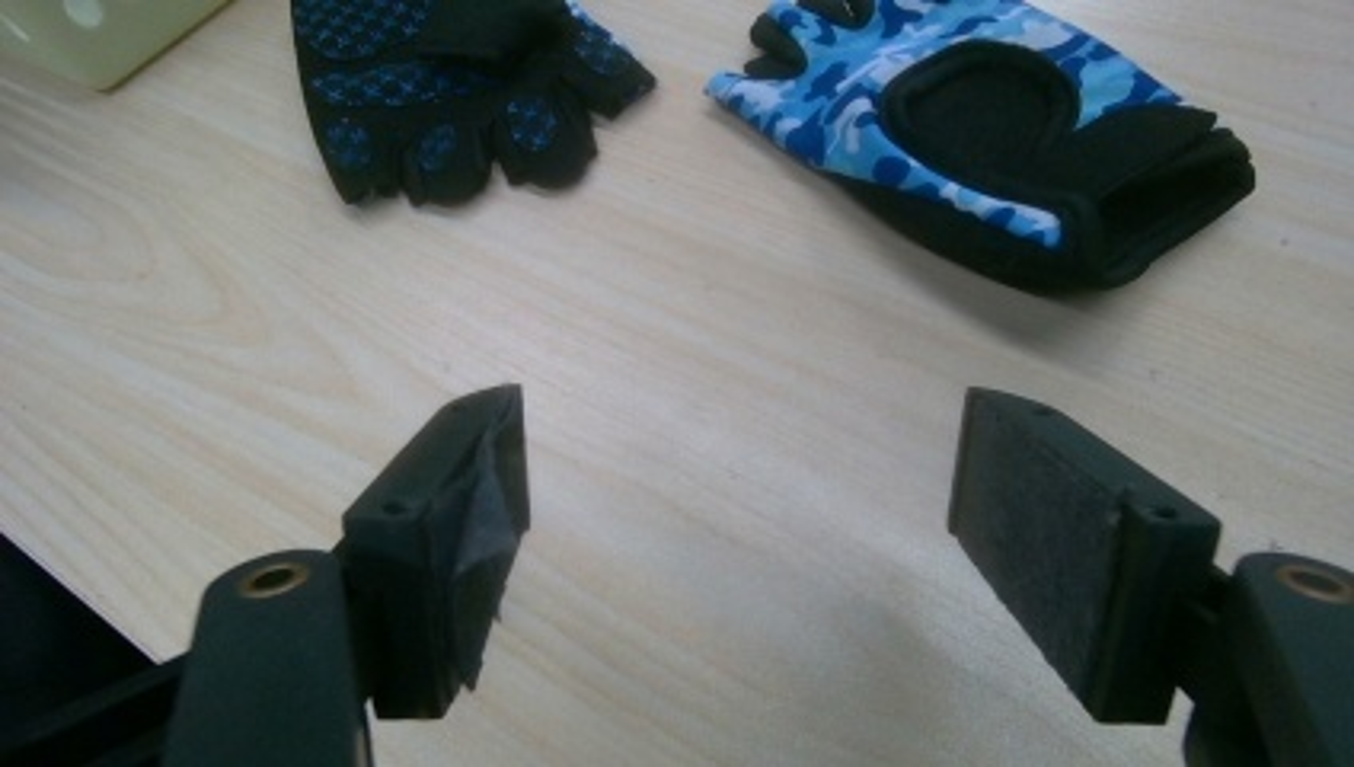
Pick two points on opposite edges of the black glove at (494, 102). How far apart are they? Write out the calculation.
True size ≈ 9.0 cm
Edge pixels: (304, 102), (630, 102)
Apparent size = 630 − 304 = 326 px
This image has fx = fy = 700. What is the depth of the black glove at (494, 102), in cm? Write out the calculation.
Distance = focal length × true size / apparent size = 700 × 9.0 / 326 = 19.3 cm
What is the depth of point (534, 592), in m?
0.128
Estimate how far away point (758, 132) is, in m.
0.186
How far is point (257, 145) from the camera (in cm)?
20.0
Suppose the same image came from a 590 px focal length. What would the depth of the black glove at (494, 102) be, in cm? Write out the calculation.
Distance = focal length × true size / apparent size = 590 × 9.0 / 326 = 16.3 cm
